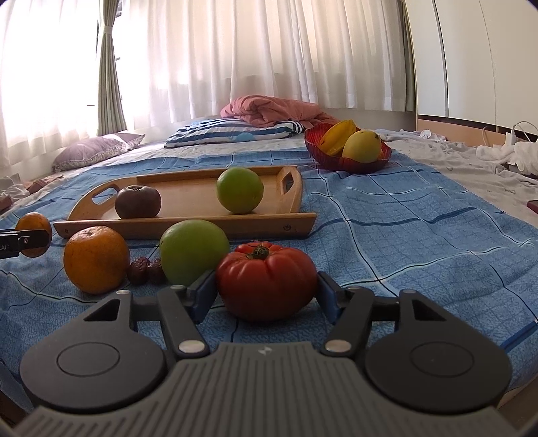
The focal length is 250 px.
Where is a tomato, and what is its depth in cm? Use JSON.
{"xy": [262, 285], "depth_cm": 12.0}
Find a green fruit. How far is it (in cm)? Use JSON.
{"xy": [193, 246], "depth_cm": 18.3}
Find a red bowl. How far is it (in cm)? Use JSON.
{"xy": [314, 134], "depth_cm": 62.9}
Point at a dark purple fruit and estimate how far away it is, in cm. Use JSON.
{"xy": [135, 201], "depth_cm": 29.7}
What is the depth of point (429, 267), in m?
0.176
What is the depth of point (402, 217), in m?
0.296
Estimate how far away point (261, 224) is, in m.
0.271
